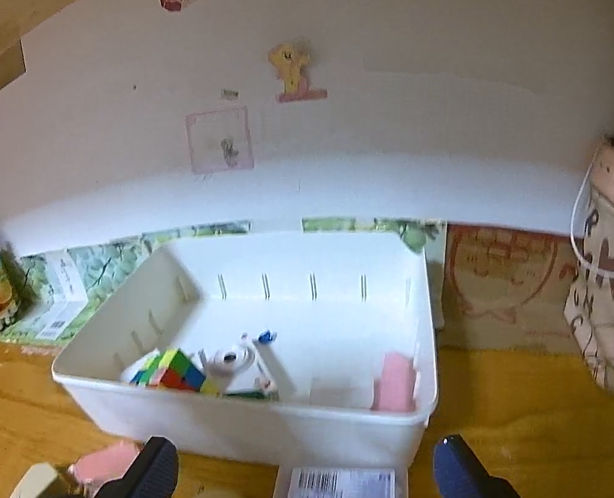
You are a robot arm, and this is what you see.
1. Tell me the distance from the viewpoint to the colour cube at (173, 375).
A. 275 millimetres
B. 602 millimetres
A. 275 millimetres
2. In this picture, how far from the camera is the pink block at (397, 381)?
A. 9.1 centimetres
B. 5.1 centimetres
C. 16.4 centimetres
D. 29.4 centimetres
D. 29.4 centimetres
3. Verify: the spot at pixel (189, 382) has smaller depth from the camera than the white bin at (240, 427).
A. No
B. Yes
A. No
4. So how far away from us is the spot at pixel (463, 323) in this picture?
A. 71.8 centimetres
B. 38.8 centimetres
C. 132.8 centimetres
B. 38.8 centimetres
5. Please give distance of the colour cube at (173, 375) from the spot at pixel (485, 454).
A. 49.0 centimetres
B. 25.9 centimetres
B. 25.9 centimetres
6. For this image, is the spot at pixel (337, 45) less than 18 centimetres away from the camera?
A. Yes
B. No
B. No
